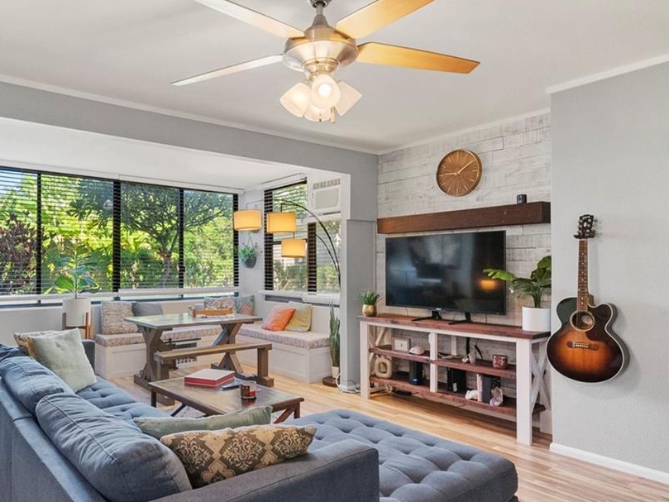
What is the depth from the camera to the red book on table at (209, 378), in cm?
370.1
